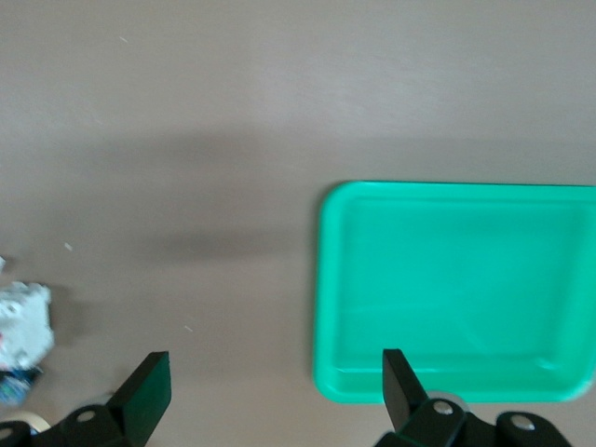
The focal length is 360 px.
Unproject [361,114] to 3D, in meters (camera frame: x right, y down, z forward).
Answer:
(0.061, -0.111, 0.359)

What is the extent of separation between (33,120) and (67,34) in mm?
89

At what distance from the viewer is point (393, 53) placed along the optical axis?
0.344 meters

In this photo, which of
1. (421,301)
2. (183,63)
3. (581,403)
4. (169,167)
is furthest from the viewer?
(581,403)

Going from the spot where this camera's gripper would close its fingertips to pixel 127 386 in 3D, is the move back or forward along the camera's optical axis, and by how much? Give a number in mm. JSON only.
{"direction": "back", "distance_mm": 44}

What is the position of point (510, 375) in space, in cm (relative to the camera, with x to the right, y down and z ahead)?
(26.1, 18.7, 44.2)

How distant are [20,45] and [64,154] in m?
0.102

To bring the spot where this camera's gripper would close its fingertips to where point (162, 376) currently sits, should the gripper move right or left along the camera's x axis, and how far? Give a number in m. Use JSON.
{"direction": "left", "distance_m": 0.043}

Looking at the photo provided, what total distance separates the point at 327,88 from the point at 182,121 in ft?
0.479

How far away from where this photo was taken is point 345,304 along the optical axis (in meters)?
0.417

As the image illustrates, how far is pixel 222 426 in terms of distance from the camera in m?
0.460

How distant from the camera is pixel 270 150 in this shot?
1.201 feet

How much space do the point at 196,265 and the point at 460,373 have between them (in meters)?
0.345

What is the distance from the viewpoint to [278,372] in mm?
440

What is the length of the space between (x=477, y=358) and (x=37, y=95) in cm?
56.4

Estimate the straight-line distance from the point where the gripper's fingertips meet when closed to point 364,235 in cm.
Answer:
24.9

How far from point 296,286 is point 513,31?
336mm

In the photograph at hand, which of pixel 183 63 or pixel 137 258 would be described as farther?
pixel 137 258

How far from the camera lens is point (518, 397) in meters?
0.428

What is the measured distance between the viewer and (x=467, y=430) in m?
0.098

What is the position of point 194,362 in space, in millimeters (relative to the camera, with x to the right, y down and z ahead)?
(-128, 166, 432)

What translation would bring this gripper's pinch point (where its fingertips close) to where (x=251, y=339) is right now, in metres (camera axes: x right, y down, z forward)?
(-0.046, 0.076, 0.262)

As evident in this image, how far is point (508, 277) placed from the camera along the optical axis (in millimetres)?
415

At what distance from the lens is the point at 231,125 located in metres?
0.358

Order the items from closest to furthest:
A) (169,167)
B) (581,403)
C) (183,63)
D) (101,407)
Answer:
1. (101,407)
2. (183,63)
3. (169,167)
4. (581,403)

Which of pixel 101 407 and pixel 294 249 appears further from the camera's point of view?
pixel 294 249
